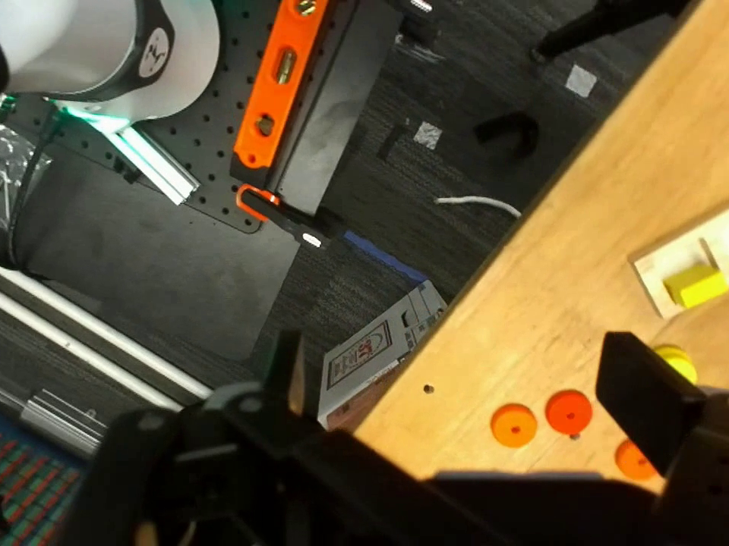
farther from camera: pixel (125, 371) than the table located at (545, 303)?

Yep.

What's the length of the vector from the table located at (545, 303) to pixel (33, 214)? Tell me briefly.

About 52.2cm.

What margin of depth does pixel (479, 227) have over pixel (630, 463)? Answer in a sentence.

The gap is 85.3cm.

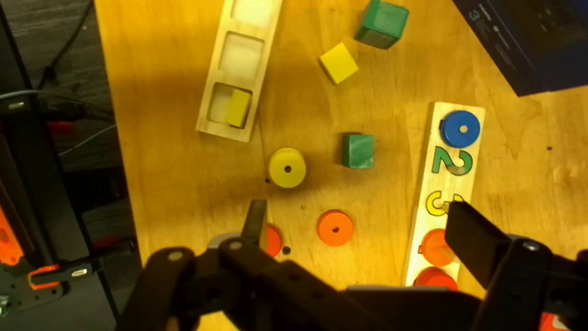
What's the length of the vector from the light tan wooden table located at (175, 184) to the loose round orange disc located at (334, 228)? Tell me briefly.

About 17.1cm.

